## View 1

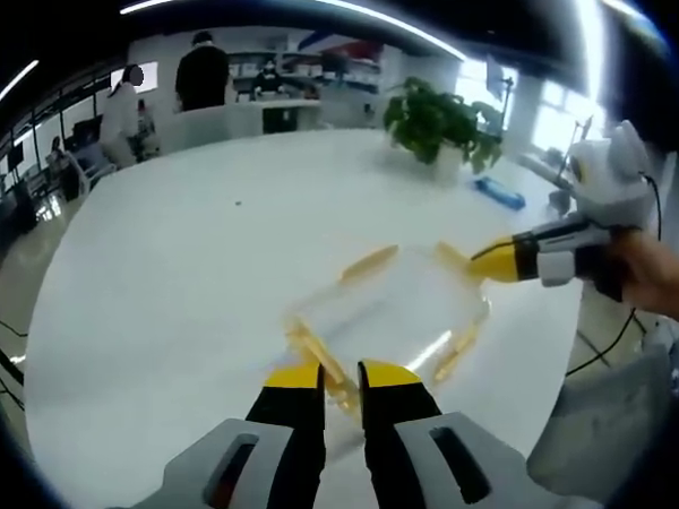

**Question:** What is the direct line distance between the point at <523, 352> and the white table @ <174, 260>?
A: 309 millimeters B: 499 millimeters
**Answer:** B

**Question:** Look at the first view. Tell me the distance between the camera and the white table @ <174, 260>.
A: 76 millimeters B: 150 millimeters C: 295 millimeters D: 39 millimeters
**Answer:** C

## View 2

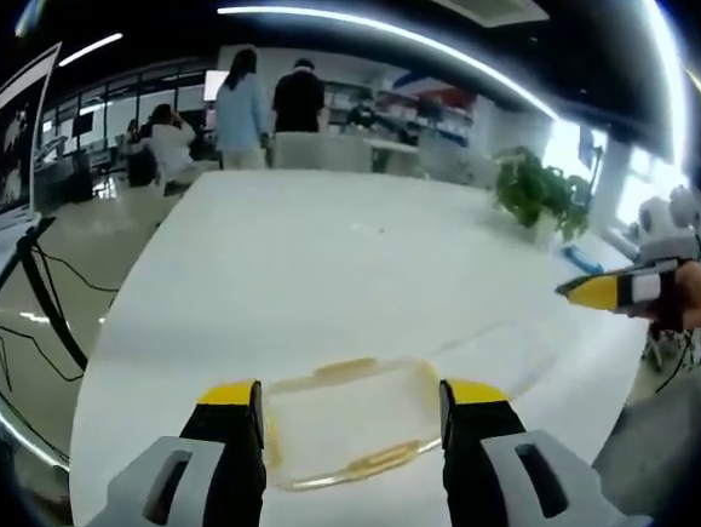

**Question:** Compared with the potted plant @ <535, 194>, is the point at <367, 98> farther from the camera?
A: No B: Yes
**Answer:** B

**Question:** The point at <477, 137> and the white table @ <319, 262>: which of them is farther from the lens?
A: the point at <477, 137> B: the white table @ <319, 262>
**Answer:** A

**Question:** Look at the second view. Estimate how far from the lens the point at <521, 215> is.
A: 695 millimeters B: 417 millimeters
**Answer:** A

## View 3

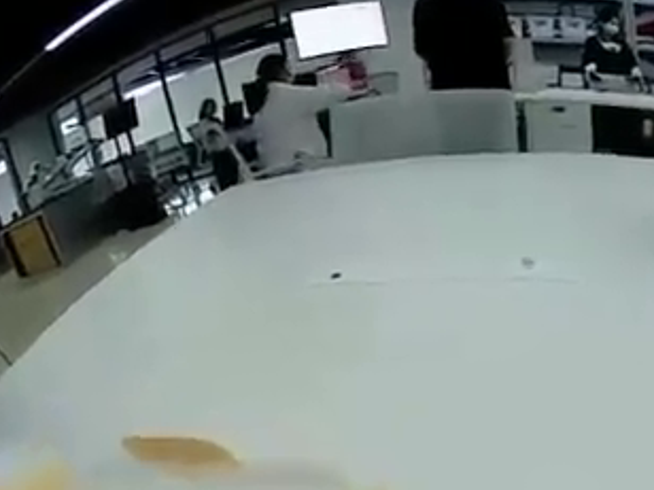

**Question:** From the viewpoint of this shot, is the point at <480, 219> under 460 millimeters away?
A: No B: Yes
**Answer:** A

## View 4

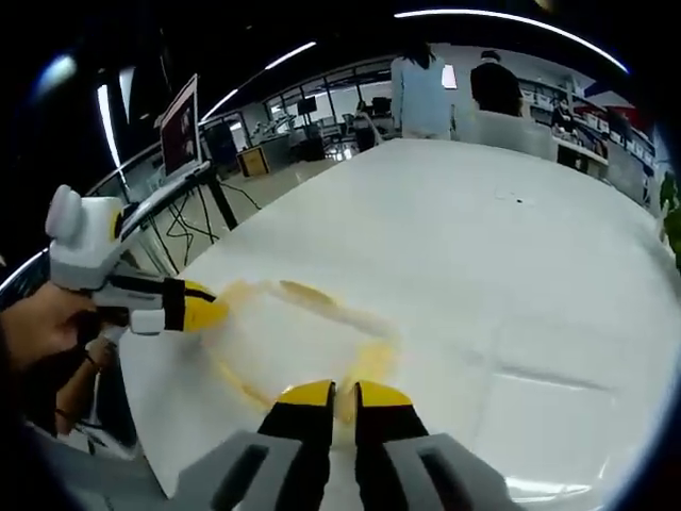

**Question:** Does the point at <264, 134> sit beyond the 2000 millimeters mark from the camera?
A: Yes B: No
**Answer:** A

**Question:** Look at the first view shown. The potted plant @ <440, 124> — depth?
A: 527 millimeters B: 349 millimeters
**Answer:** A

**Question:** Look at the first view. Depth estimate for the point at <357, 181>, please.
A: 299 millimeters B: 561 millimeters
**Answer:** B

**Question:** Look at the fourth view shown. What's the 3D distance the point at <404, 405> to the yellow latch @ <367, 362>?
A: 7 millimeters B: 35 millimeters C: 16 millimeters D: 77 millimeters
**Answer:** D

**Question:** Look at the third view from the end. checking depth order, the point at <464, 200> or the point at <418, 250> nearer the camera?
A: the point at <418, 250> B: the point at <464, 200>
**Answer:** A

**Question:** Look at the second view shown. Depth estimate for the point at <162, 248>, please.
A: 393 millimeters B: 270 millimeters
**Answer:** A

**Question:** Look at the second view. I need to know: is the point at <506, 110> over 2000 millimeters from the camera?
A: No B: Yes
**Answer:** B

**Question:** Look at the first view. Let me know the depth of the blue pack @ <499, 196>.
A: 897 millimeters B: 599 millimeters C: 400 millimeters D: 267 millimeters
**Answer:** B

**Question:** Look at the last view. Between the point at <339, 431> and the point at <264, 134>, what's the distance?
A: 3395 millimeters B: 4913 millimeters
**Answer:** B

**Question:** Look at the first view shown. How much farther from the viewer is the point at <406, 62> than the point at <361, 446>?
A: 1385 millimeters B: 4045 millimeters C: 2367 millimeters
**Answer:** B

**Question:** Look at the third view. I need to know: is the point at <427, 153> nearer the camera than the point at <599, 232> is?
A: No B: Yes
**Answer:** A

